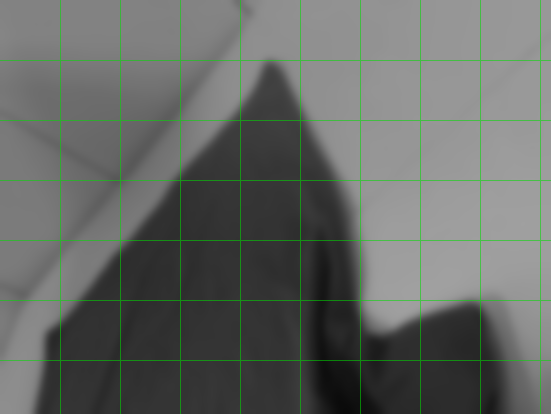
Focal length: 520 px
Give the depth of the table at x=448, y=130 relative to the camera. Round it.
Approximately 13 inches.

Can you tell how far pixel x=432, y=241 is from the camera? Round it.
Maybe 11 inches.

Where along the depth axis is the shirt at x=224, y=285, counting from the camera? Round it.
Roughly 18 inches.

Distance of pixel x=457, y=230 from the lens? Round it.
Approximately 11 inches.

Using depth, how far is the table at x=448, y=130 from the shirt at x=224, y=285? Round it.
Estimated: 9 inches.

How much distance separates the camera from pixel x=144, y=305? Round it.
23 inches.

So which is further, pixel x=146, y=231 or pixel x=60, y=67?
Pixel x=60, y=67 is further away.

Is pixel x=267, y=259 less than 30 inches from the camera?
yes

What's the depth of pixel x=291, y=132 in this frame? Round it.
About 19 inches from the camera.

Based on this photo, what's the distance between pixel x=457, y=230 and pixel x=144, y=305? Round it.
16 inches

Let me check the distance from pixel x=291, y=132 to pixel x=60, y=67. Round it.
Somewhere around 21 inches.

